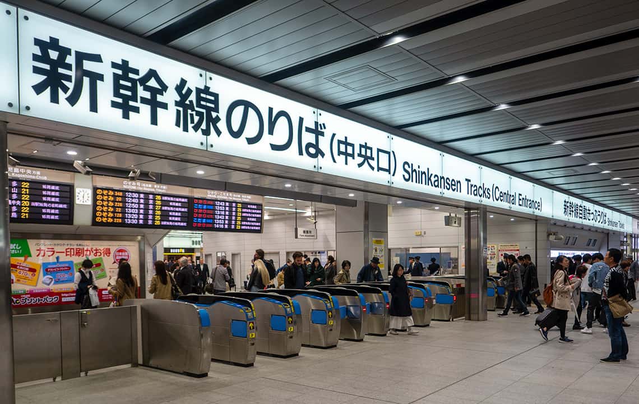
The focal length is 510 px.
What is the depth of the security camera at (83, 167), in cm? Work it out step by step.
Endpoints: (74, 160), (89, 174)
Physical span ≈ 31.0 cm
Span in pixels = √((89 - 74)² + (174 - 160)²) = 21 px
Depth = focal length · physical span / span in pixels = 510 · 31.0 / 21 = 752.9 cm
